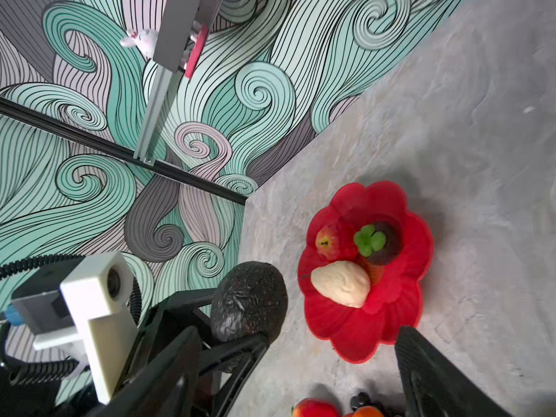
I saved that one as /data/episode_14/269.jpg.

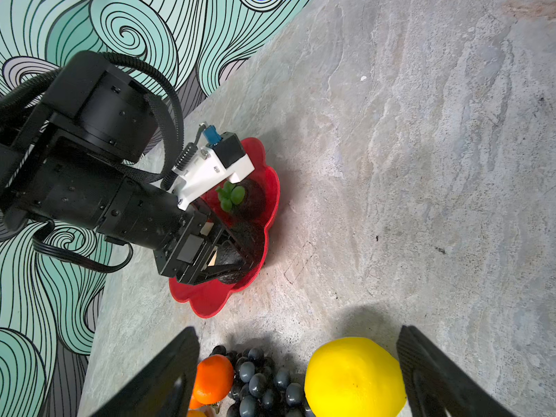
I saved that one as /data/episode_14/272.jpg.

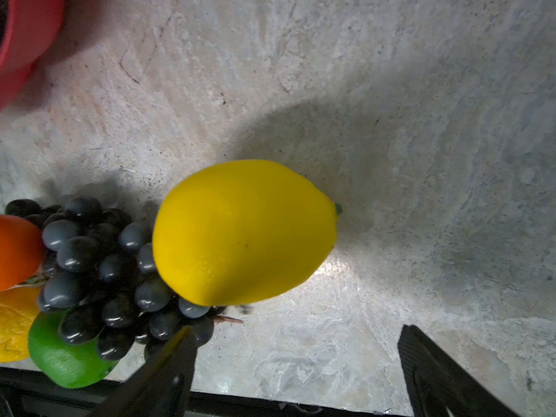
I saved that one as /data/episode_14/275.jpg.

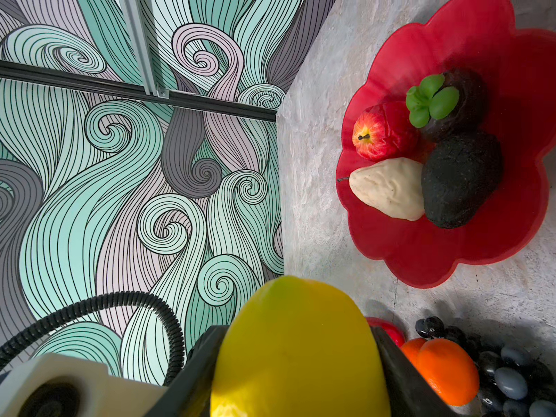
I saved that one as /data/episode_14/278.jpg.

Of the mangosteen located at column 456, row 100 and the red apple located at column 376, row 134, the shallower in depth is the mangosteen.
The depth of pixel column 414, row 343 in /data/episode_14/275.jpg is 80 millimetres.
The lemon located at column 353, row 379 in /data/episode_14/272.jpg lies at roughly 173 millimetres from the camera.
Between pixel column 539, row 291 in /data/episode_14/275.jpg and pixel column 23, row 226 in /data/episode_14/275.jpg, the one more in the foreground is pixel column 539, row 291 in /data/episode_14/275.jpg.
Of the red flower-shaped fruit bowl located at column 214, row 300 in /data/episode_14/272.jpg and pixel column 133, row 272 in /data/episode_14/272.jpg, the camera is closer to the red flower-shaped fruit bowl located at column 214, row 300 in /data/episode_14/272.jpg.
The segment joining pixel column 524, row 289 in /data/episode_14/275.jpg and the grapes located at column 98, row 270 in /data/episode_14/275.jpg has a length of 228 millimetres.
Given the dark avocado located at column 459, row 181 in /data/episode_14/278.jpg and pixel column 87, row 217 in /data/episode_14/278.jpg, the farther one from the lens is pixel column 87, row 217 in /data/episode_14/278.jpg.
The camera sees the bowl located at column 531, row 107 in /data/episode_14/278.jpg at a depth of 155 millimetres.
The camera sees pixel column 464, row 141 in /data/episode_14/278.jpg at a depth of 177 millimetres.
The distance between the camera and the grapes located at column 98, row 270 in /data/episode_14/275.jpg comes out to 147 millimetres.
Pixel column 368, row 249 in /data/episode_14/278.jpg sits 291 millimetres from the camera.
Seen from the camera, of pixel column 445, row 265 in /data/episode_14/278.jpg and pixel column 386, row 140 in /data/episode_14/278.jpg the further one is pixel column 386, row 140 in /data/episode_14/278.jpg.
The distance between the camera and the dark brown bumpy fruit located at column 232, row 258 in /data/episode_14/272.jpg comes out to 283 millimetres.
